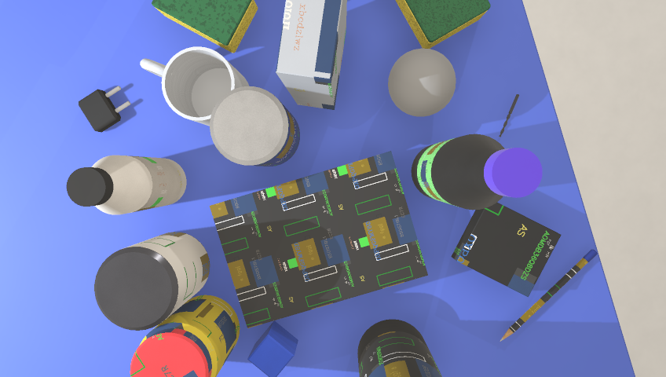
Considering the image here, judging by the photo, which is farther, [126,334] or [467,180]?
[126,334]

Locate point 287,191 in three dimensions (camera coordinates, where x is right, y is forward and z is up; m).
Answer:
(-0.047, 0.491, -0.003)

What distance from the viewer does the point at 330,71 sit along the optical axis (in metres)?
0.345

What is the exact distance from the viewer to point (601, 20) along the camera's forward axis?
1.277 meters

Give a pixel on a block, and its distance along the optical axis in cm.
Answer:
[273,350], 48.2 cm

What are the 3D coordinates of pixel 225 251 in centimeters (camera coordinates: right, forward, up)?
(-11.0, 49.4, -6.5)

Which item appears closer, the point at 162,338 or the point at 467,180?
the point at 467,180

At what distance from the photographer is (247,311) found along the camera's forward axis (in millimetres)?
496

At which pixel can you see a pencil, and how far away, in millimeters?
(550, 293), 515 millimeters

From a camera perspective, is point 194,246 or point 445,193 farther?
point 194,246

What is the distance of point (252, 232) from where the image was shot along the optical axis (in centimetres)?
49.3

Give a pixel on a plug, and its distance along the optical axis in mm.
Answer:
(101,109), 509 mm

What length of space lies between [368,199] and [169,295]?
0.684 feet

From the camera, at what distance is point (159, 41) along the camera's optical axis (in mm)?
519

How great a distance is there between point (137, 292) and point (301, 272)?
0.157 meters

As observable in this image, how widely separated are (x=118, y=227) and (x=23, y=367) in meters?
0.191

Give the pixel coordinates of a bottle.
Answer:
(127, 184)

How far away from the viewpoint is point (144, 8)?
0.518 metres

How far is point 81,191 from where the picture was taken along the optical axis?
367mm

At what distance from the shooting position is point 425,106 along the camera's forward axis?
463 millimetres

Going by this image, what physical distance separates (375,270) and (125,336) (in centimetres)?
28.7
